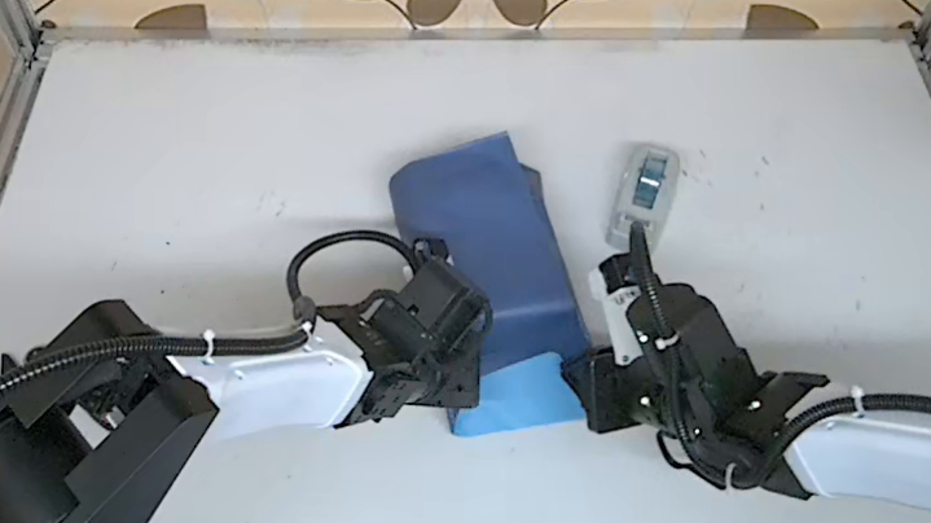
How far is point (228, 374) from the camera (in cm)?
53.2
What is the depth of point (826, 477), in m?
0.617
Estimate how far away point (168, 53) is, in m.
1.226
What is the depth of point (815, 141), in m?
1.123
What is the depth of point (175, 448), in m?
0.467
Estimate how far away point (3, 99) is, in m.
1.231
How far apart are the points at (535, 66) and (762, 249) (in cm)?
36.6
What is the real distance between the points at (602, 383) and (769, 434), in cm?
18.2
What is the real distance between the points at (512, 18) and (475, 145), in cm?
29.7
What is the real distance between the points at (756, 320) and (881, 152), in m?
0.288
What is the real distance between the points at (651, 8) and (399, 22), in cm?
32.7
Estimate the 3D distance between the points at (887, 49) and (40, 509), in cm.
113.0
